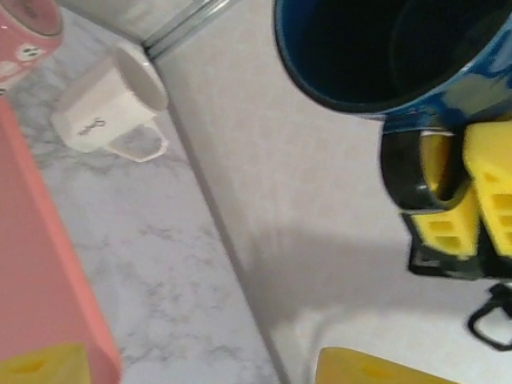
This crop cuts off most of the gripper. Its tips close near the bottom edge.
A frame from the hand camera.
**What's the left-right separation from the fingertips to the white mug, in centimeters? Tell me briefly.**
Probably 8.7 cm left.

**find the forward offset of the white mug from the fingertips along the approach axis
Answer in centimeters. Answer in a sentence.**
It's 38.6 cm.

